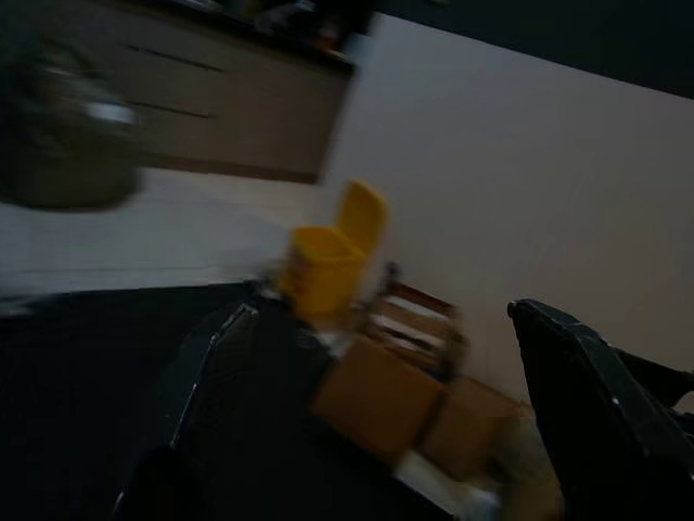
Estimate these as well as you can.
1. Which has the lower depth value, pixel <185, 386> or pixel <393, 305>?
pixel <185, 386>
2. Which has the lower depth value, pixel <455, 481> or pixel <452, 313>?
pixel <455, 481>
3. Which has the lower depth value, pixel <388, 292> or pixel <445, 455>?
pixel <445, 455>
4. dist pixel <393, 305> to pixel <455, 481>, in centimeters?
roughly 41.5 cm
